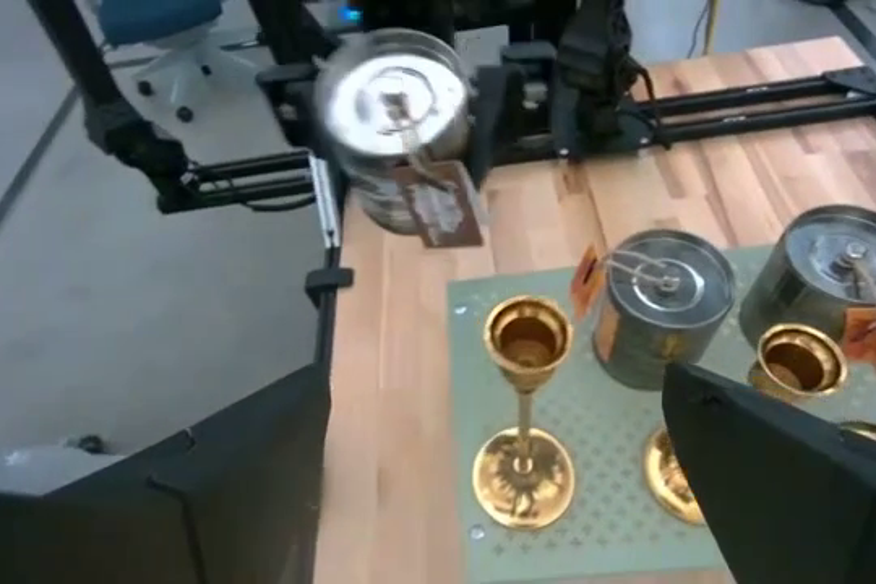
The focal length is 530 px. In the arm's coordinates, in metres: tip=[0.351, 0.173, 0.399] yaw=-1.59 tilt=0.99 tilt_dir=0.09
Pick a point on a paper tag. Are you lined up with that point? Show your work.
Paper tag: at (432, 205)
Where the gripper would land, going straight down: below the image
Error right in the image ≈ -0.038 m
Error up in the image ≈ 0.156 m
Image right, in the arm's axes = (cos(yaw), sin(yaw)) = (cos(-1.59), sin(-1.59)) = (-0.019, -1.000)
Image up, in the arm's axes = (-sin(yaw), cos(yaw)) = (1.000, -0.019)
Move = error right · image right + error up · image up = -0.038 · (-0.019, -1.000) + 0.156 · (1.000, -0.019) = (0.157, 0.035) m
Goal = tip + move = (0.351, 0.173) + (0.157, 0.035) = (0.508, 0.208) m
Length of the move = √(0.157² + 0.035²) = 0.161 m
Lined up (within 0.02 m)? 0.161 ≥ 0.02, so no
